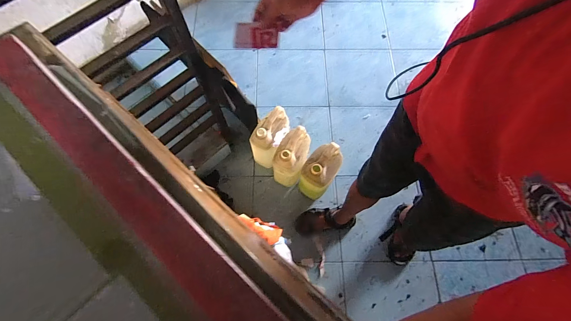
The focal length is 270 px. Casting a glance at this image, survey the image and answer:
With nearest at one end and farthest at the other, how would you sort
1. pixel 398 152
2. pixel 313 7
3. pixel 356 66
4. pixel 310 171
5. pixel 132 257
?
pixel 132 257 → pixel 313 7 → pixel 398 152 → pixel 310 171 → pixel 356 66

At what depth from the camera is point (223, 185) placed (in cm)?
129.2

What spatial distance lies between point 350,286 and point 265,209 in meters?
0.500

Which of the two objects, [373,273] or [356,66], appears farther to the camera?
[356,66]

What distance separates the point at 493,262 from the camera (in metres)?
1.160

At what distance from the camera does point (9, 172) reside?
0.276m

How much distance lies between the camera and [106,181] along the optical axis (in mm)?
279

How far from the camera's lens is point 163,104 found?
927mm

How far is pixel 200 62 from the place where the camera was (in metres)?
0.911

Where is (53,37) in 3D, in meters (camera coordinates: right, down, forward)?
(-0.486, -0.257, 0.569)

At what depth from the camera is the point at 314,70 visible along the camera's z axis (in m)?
1.579

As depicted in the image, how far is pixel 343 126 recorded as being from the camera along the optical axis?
56.91 inches

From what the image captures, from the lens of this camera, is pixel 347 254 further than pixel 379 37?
No

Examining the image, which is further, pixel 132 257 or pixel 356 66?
pixel 356 66

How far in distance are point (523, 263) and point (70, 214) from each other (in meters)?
1.527

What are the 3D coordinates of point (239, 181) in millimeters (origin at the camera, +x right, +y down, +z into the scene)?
(-225, 104, 1316)

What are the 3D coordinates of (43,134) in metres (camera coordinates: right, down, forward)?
(-0.263, -0.028, 0.295)

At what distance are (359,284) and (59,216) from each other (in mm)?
1153

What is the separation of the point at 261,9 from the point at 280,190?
0.935 meters

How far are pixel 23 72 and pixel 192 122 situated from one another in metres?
0.809

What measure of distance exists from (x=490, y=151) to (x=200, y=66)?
0.869 m

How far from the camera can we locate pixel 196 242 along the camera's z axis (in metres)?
0.268

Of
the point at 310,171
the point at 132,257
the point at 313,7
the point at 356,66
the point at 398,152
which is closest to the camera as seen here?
the point at 132,257
